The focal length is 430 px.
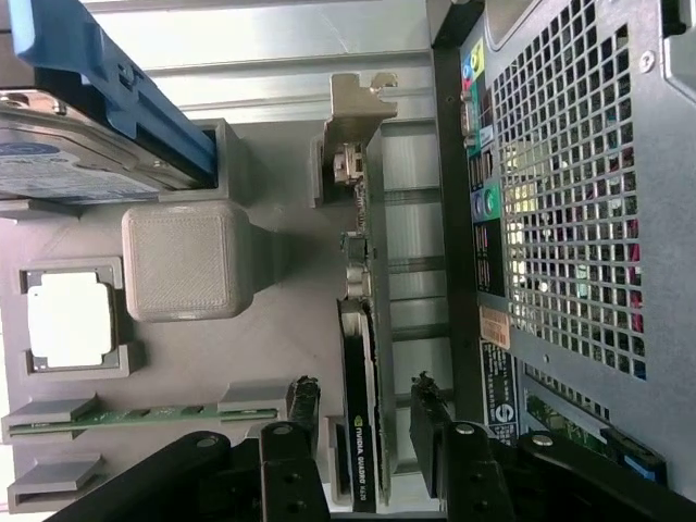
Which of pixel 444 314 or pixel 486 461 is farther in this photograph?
pixel 444 314

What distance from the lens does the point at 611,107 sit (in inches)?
4.51

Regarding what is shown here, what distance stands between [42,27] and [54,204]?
16.5cm

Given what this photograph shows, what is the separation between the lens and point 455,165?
232 millimetres

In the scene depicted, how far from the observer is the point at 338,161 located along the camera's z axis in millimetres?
182

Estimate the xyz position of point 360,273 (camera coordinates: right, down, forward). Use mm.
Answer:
(5, 3, 173)

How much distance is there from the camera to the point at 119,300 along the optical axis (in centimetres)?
23.2

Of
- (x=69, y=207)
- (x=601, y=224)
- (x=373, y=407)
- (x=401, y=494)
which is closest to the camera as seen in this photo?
(x=601, y=224)

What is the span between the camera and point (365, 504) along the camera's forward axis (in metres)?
0.173

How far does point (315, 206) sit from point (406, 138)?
0.217 ft

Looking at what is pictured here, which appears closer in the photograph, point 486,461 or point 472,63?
point 486,461

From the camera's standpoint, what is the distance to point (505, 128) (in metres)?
0.184

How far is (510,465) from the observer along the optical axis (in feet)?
0.312

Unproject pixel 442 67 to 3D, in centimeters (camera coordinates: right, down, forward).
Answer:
(5.2, -10.8, 23.2)

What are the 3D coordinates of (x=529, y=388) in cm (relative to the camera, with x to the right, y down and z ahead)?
(9.4, 6.3, 21.9)

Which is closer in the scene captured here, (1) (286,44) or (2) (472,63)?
(2) (472,63)

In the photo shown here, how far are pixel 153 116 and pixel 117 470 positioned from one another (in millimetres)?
207

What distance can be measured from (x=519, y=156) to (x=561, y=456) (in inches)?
4.75

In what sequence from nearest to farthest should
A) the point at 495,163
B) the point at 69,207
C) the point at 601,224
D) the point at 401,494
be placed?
the point at 601,224 → the point at 495,163 → the point at 69,207 → the point at 401,494

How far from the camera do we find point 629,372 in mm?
116

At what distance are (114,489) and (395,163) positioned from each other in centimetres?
20.9

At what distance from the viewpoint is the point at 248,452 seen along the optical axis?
0.326 feet

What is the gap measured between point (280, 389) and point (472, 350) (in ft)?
0.357
